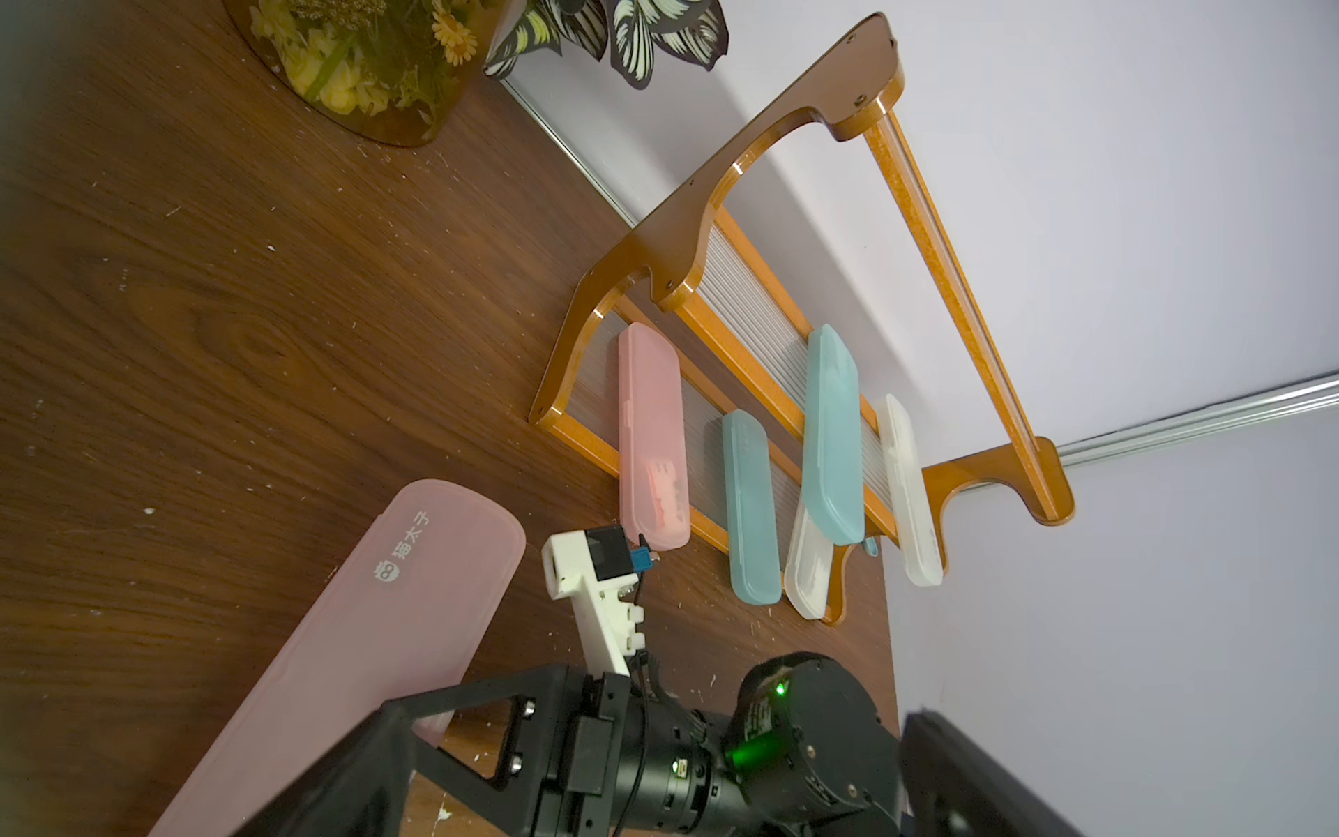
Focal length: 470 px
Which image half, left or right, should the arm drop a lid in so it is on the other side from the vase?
right
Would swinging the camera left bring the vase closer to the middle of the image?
yes
